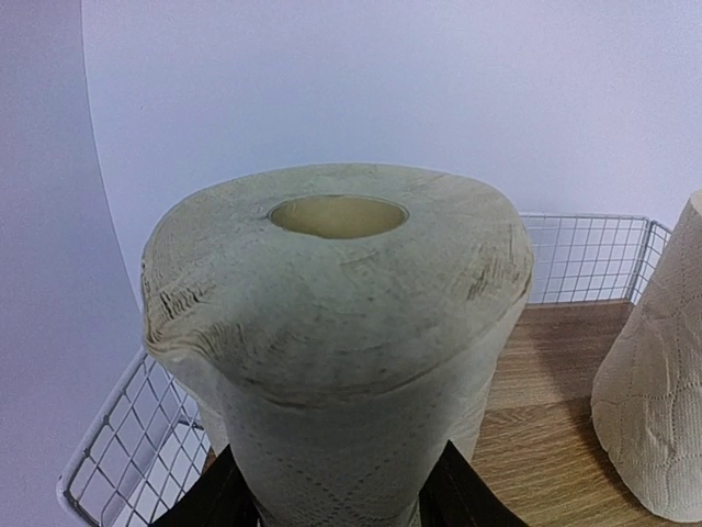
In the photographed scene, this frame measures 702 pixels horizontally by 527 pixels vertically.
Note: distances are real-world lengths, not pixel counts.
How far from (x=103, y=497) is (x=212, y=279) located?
2.073 feet

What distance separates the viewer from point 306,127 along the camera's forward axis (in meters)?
0.371

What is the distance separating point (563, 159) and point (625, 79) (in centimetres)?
11.4

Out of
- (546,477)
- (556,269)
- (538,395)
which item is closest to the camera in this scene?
(546,477)

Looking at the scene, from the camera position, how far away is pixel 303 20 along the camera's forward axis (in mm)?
321

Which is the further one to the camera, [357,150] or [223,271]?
[357,150]

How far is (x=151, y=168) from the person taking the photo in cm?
43.4

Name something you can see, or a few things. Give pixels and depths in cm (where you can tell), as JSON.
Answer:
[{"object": "wire side rail", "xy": [122, 450]}, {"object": "board", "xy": [559, 417], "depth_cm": 15.0}]

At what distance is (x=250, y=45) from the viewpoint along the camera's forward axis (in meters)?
0.342

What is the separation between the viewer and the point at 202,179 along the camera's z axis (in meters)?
0.424

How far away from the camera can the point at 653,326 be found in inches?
4.02

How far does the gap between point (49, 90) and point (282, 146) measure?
323 mm

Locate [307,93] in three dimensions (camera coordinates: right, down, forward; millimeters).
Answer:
(-34, -166, 355)

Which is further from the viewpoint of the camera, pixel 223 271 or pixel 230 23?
pixel 230 23

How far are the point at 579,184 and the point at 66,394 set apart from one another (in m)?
0.685

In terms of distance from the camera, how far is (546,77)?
29.4 centimetres

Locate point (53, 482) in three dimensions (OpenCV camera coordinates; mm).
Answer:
(-396, 310, 342)

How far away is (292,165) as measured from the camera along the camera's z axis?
0.393 m
